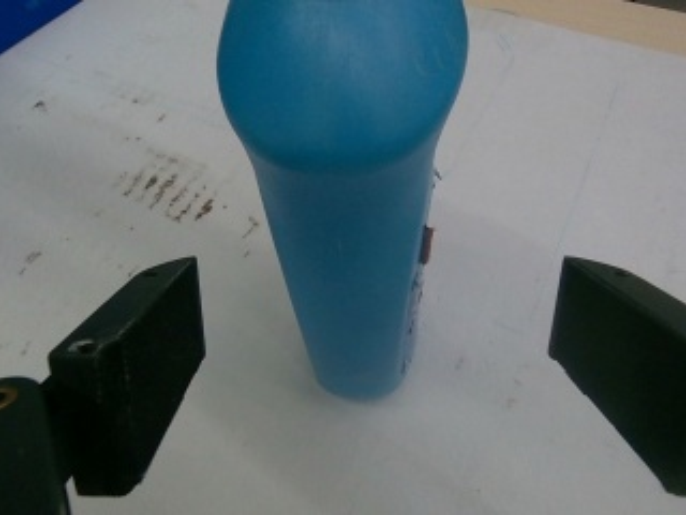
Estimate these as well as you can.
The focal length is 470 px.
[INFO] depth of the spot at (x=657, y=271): 0.238 meters
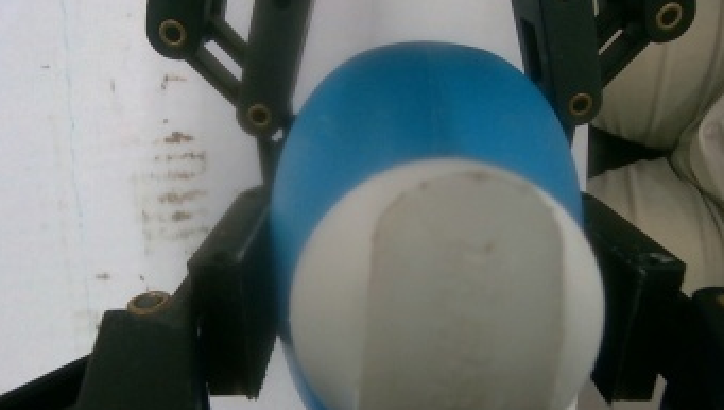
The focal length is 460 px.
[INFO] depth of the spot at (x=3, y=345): 0.281 meters
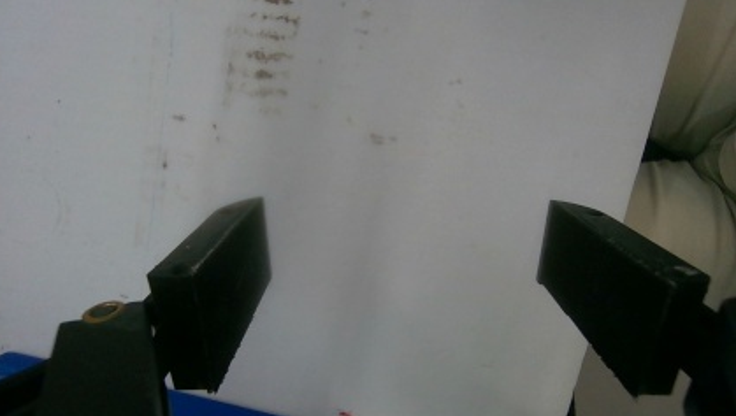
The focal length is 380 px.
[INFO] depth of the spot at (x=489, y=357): 0.250 meters
